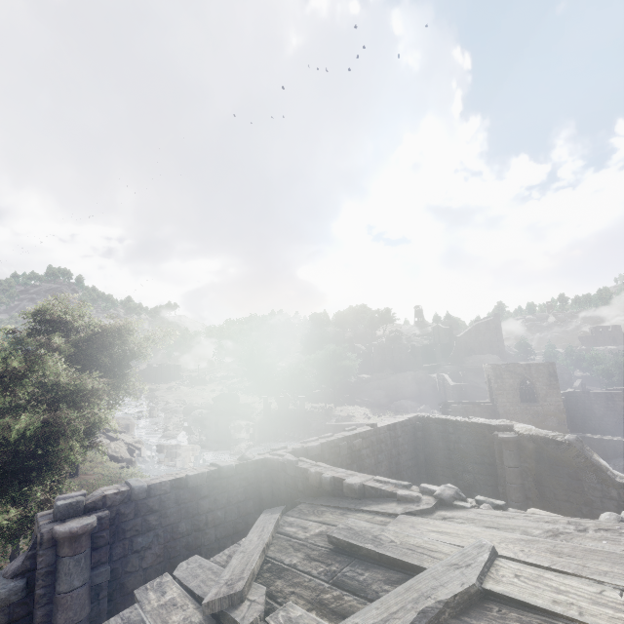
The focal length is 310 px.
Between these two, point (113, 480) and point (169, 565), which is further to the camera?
point (113, 480)

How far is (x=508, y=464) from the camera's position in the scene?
519 inches

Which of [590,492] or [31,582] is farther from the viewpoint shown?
[590,492]

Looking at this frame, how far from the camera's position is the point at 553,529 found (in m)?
4.62

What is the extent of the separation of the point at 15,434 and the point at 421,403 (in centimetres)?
6816

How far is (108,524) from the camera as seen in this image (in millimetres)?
7488

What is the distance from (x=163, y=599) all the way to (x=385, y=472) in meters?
10.9

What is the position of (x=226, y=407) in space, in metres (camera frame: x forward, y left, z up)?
(57.88, 15.83, -17.63)

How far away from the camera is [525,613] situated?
11.2 ft

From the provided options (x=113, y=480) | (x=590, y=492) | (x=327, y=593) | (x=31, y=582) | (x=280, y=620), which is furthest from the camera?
(x=113, y=480)

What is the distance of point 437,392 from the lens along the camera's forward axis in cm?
6475

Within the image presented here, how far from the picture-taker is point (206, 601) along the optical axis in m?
4.84

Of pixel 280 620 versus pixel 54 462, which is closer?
pixel 280 620

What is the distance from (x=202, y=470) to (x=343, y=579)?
5884 mm

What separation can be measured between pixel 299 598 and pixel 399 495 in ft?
9.93

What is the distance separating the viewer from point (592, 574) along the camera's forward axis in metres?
3.64

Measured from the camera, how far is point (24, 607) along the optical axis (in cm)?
654

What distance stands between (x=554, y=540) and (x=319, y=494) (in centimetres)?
583

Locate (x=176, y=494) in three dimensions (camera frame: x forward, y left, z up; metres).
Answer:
(8.81, 3.81, -5.16)

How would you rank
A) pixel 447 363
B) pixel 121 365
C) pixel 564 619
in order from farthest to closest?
pixel 447 363, pixel 121 365, pixel 564 619

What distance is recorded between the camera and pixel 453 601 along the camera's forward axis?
12.1 ft

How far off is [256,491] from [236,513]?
862 mm

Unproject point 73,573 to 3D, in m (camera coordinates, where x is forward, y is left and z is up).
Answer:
(6.71, 5.13, -5.63)
